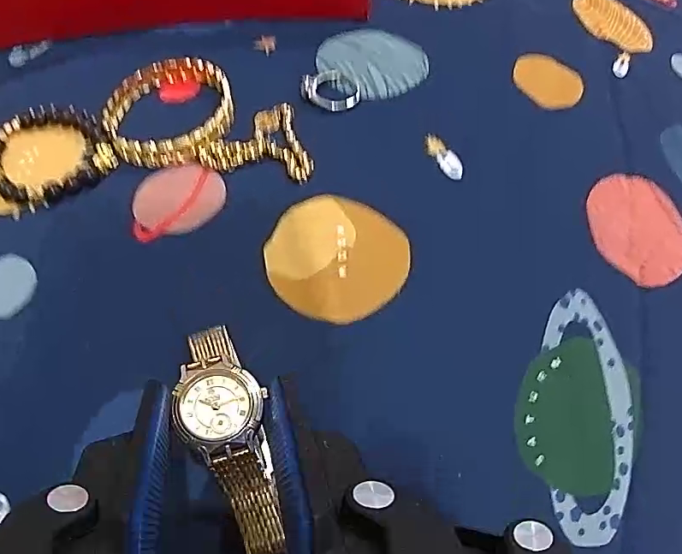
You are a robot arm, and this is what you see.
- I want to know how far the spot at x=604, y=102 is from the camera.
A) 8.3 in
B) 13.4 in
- A) 8.3 in
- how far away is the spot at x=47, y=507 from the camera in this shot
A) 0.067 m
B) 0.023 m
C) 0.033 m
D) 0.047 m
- A) 0.067 m
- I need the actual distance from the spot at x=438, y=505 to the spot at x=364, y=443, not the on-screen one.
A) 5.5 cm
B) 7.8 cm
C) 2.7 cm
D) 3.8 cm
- C) 2.7 cm
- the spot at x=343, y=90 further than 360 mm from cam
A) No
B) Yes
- A) No
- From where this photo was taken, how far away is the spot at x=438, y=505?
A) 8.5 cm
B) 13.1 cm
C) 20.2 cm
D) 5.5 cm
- B) 13.1 cm
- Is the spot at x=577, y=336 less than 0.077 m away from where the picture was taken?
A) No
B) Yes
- A) No
